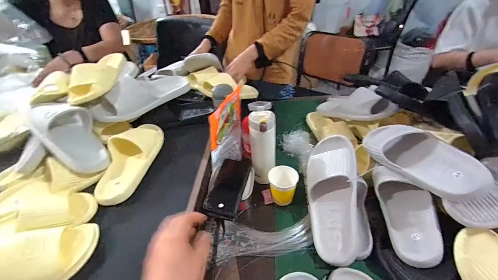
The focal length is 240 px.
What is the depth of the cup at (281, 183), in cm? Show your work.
Edge pixels: (283, 165), (283, 206)
Real span across the line of sight ≈ 10.2 cm
Span in pixels = 206 − 165 = 41 px
Distance = focal length × real span ÷ span in pixels = 240 × 10.2 ÷ 41 = 59.7 cm
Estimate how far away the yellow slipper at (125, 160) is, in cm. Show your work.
Edge pixels: (150, 124), (100, 205)
Real span across the line of sight ≈ 23.3 cm
Span in pixels = √((150 − 100)² + (205 − 124)²) = 95 px
Distance = focal length × real span ÷ span in pixels = 240 × 23.3 ÷ 95 = 58.9 cm
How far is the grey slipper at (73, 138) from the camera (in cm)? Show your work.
Edge pixels: (51, 103), (84, 173)
Real span across the line of sight ≈ 19.1 cm
Span in pixels = √((84 − 51)² + (173 − 103)²) = 77 px
Distance = focal length × real span ÷ span in pixels = 240 × 19.1 ÷ 77 = 59.5 cm
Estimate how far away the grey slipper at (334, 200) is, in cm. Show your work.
Edge pixels: (332, 136), (331, 265)
Real span across the line of sight ≈ 28.7 cm
Span in pixels = √((332 − 331)² + (265 − 136)²) = 129 px
Distance = focal length × real span ÷ span in pixels = 240 × 28.7 ÷ 129 = 53.4 cm
